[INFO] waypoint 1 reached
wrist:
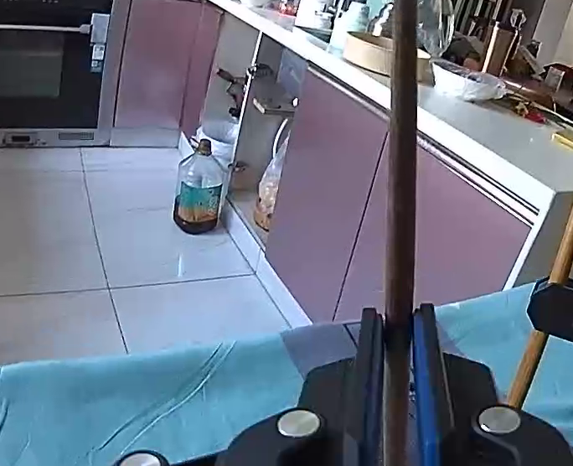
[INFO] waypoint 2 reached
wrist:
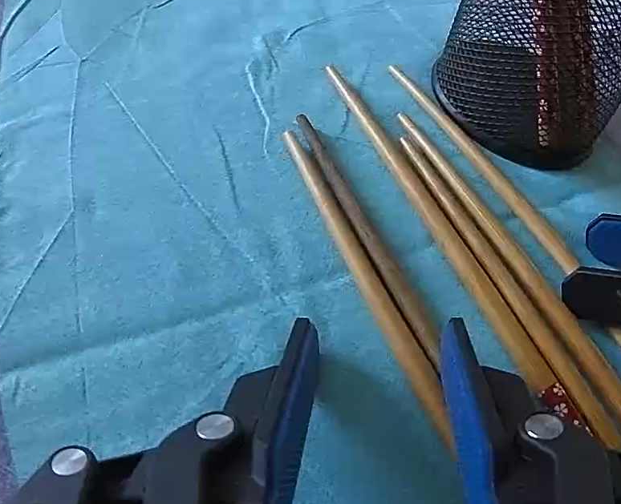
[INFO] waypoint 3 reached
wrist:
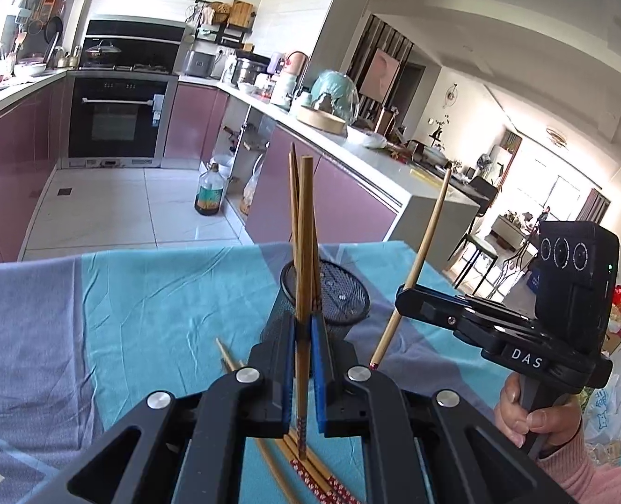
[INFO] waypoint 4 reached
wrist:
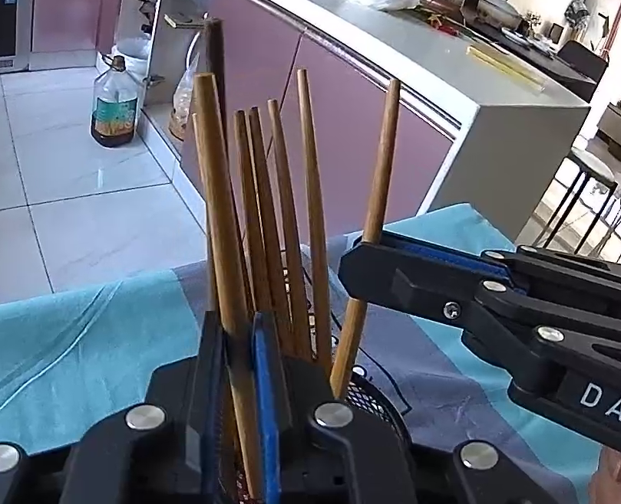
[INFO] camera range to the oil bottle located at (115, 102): 1.603 m
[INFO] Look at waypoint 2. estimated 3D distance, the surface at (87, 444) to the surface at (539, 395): 0.118 m
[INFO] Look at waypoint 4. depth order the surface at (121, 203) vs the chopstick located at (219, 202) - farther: The surface at (121, 203)
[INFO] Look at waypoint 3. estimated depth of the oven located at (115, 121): 1.627 m
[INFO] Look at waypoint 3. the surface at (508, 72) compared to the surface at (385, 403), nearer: The surface at (385, 403)
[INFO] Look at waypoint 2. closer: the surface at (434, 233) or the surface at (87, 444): The surface at (87, 444)
